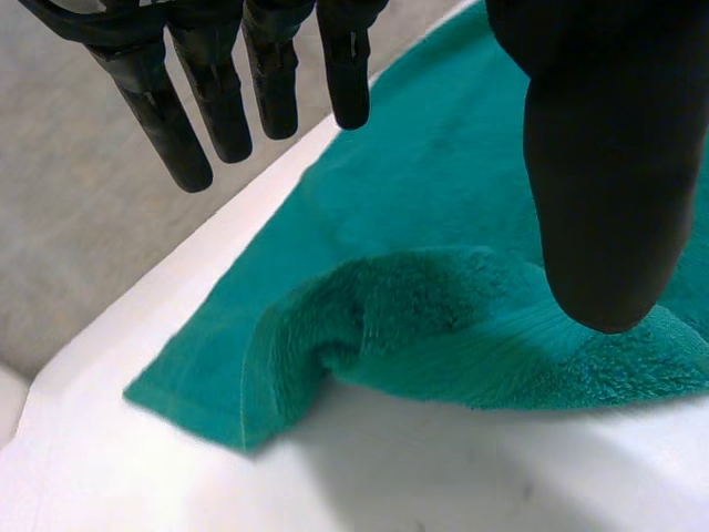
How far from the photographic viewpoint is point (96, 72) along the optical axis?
0.485 metres
